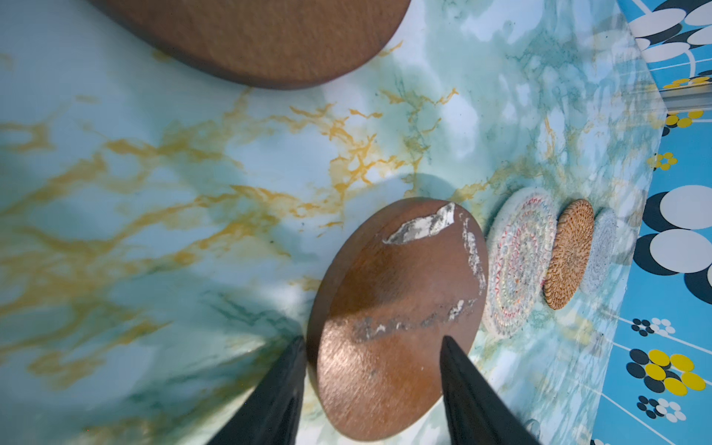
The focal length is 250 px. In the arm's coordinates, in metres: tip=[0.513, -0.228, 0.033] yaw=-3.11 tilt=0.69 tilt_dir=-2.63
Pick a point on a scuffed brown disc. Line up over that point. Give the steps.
Scuffed brown disc: pixel (401, 292)
Where the gripper would land: (363, 345)
Offset right in the image ≈ 0.019 m
Offset up in the image ≈ 0.015 m
Image right, in the arm's axes = (cos(yaw), sin(yaw)) = (cos(-3.11), sin(-3.11)) = (-1.000, -0.032)
Image up, in the arm's axes = (-sin(yaw), cos(yaw)) = (0.032, -1.000)
Move = offset right × image right + offset up × image up = 0.019 × (-1.000, -0.032) + 0.015 × (0.032, -1.000) = (-0.019, -0.016) m
New position = tip + move = (0.513, -0.228) + (-0.019, -0.016) = (0.494, -0.244) m
Distance to move = √((-0.019)² + (-0.016)²) = 0.025 m
Lined up before moving (within 0.02 m)? 0.025 ≥ 0.02, so no
